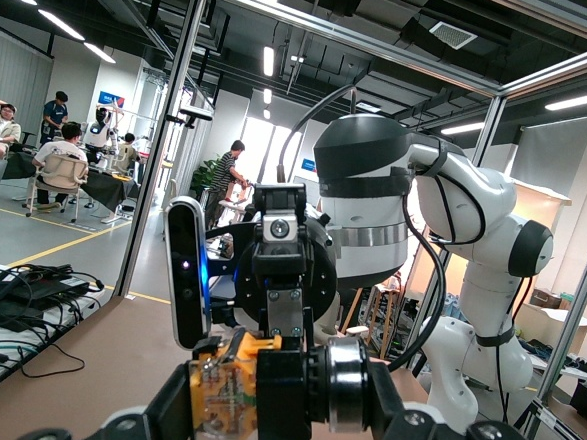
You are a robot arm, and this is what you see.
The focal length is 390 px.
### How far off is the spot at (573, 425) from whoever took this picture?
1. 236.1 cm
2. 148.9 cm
2

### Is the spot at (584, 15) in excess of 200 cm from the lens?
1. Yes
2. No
2

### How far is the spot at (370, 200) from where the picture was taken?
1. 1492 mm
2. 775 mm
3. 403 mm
3

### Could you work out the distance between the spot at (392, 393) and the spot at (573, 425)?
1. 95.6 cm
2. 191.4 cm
2

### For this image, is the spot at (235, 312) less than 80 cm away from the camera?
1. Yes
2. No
1

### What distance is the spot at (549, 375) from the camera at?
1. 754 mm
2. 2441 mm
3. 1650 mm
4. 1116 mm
3

